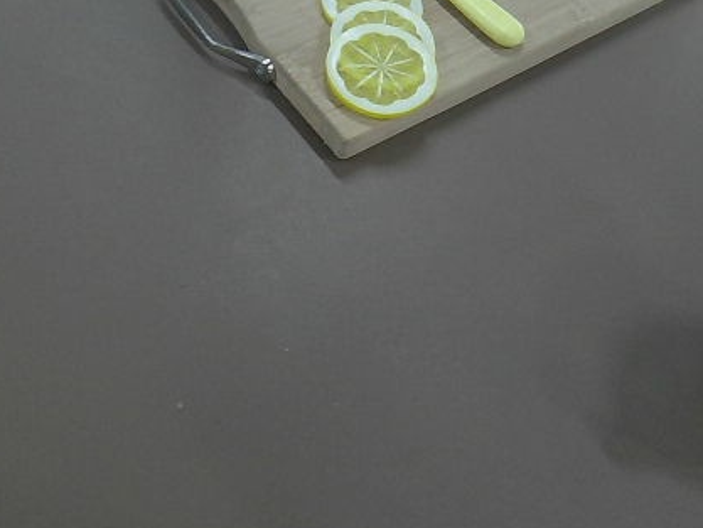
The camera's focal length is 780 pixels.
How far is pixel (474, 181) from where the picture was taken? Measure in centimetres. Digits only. 41.0
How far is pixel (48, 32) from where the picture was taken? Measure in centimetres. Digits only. 41.6
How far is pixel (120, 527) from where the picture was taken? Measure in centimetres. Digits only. 29.4
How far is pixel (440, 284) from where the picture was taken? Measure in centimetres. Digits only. 37.4
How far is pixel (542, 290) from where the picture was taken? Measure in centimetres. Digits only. 38.1
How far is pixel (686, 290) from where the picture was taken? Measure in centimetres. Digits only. 39.6
